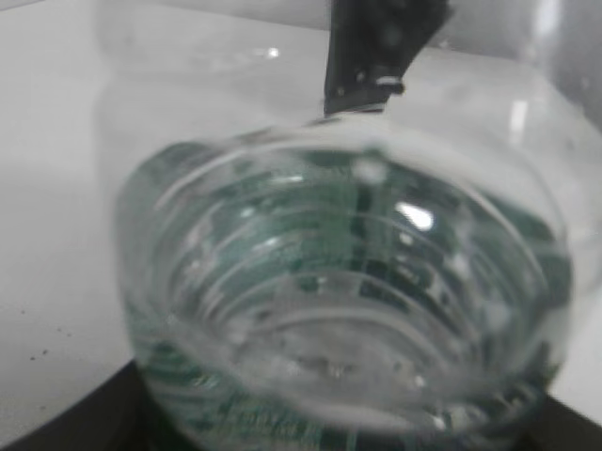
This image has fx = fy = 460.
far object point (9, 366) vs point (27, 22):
point (27, 22)
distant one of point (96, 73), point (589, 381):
point (96, 73)
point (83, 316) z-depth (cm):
16.3
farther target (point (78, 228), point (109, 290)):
point (78, 228)
